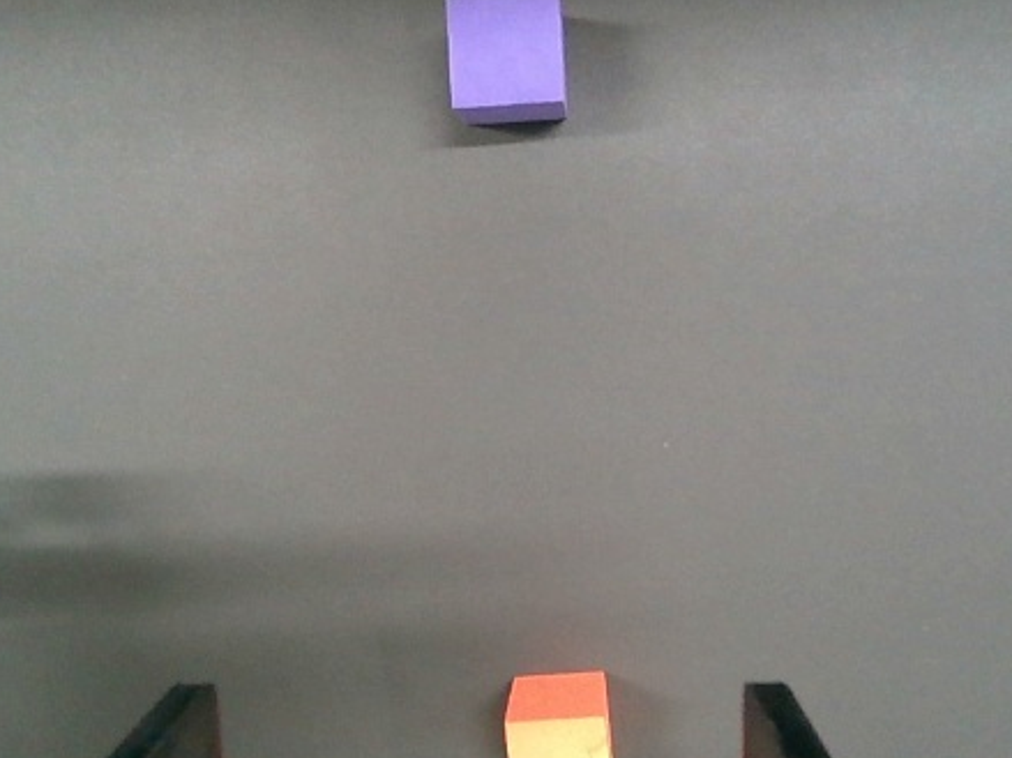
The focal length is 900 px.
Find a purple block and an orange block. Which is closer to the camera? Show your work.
Purple block: at (508, 74), depth ≈ 48.2 cm
Orange block: at (559, 747), depth ≈ 53.2 cm
Comparison: 48.2 < 53.2
Closer: purple block
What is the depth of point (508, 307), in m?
0.56
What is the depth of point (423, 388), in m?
0.57
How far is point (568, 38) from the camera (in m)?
0.53
